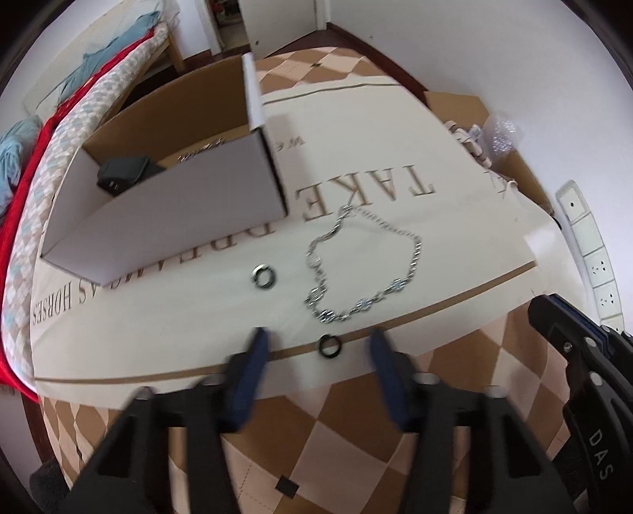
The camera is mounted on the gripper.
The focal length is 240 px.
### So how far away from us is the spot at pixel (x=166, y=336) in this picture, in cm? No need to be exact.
13 cm

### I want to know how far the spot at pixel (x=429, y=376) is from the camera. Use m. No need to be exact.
0.08 m

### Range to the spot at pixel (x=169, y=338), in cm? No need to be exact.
13 cm

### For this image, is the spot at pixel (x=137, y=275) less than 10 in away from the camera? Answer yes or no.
yes

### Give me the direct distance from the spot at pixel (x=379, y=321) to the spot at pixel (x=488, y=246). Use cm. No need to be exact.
10 cm

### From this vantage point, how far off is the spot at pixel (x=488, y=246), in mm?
140 mm

